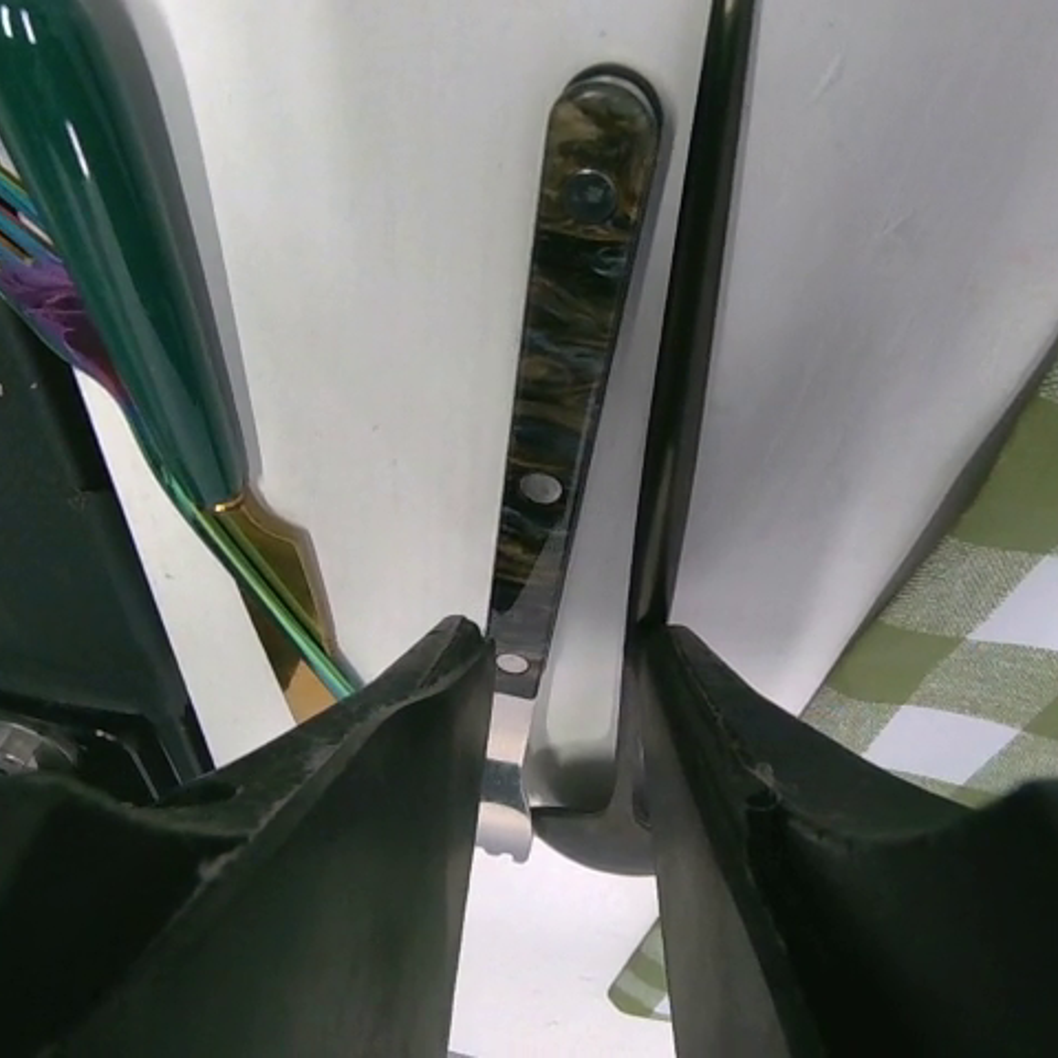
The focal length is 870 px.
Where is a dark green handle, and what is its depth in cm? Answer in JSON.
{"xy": [38, 56], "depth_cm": 9.2}
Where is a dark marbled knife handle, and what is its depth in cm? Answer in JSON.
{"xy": [607, 122], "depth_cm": 9.2}
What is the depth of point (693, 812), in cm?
9.3
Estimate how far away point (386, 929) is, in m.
0.075
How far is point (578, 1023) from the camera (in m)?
0.391
